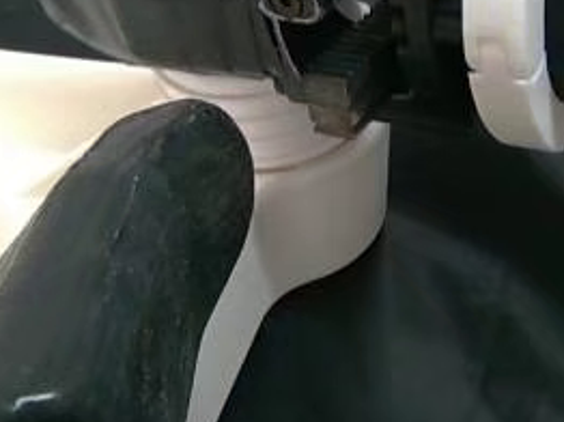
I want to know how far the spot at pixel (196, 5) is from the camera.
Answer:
About 141 millimeters.
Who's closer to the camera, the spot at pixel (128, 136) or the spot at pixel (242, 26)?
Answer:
The spot at pixel (128, 136) is the nearer one.
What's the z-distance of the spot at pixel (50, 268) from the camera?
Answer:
Around 66 millimeters.
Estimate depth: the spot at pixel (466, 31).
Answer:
Depth: 117 millimeters.
